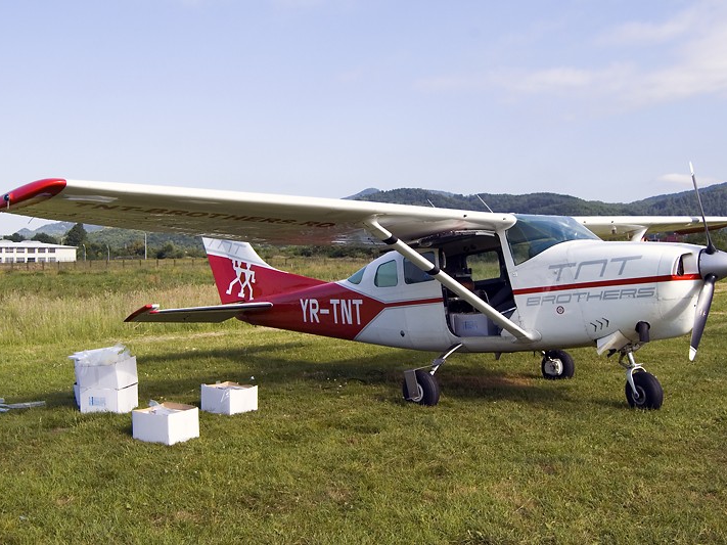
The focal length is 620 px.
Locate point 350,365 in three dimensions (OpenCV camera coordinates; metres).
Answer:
(-0.21, 1.46, 9.73)

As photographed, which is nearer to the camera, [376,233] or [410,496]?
[410,496]

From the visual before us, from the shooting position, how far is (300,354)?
11.0m

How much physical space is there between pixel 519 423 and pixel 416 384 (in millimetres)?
1381

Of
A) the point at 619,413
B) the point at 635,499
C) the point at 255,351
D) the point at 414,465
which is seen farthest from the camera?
the point at 255,351

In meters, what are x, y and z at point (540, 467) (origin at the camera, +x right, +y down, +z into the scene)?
(1.31, 1.44, 4.58)

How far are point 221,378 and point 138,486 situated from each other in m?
4.34

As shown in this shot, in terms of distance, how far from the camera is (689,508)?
376cm

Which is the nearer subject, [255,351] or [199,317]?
[199,317]

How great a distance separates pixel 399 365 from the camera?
9.72 metres

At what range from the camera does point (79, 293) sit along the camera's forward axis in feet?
88.8

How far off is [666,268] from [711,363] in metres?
3.83

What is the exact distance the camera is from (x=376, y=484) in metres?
4.29

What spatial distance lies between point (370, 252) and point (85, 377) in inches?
169

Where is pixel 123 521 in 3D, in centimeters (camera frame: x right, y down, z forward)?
(-145, 150, 373)

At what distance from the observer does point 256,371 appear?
923cm

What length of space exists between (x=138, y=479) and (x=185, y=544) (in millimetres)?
1245

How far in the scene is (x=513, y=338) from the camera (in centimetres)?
702

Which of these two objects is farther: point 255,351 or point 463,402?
point 255,351

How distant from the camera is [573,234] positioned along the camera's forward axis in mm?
7056

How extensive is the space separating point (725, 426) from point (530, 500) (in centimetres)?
276

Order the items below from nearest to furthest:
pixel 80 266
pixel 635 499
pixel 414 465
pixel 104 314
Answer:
pixel 635 499 → pixel 414 465 → pixel 104 314 → pixel 80 266

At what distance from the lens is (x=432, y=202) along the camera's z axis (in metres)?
7.85
